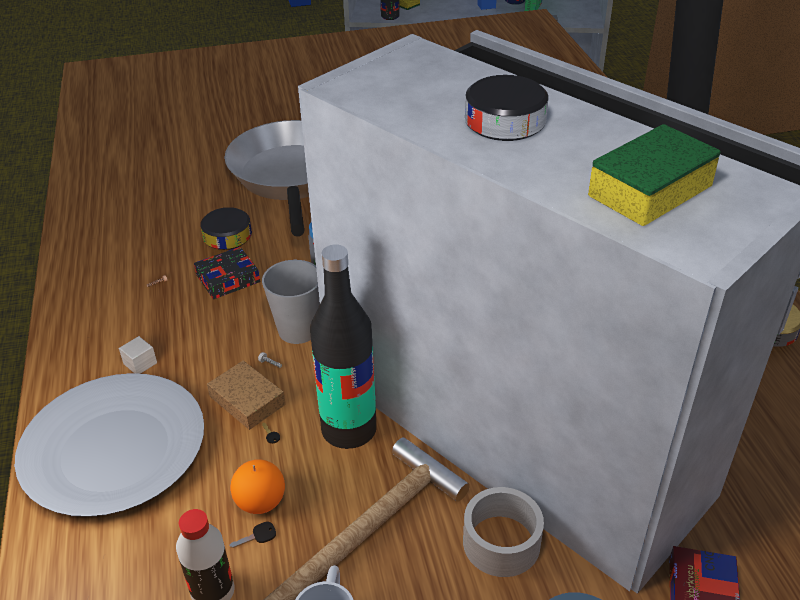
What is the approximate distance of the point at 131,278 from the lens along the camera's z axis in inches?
57.58

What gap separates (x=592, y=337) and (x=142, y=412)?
674mm

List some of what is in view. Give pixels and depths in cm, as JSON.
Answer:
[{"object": "can", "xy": [226, 228], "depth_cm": 150.5}, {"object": "sponge", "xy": [653, 174], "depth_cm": 77.8}]

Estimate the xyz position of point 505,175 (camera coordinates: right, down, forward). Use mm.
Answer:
(102, -120, 852)

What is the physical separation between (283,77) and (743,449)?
1.307 m

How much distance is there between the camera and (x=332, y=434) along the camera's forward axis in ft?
3.835

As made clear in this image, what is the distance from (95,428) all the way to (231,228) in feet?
1.441

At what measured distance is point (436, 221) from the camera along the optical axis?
36.78 inches

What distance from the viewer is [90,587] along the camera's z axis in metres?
1.029

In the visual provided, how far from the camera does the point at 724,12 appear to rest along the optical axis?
2.625 metres

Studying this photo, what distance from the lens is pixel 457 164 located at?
2.850 ft

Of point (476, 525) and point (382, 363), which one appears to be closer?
point (476, 525)

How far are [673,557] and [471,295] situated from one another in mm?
388

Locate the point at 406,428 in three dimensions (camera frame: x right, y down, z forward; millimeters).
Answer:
(9, 175, 1201)

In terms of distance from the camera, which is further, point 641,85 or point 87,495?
point 641,85

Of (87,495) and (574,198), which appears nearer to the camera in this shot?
(574,198)

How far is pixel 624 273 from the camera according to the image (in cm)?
78.0

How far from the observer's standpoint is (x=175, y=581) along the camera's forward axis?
1033 mm
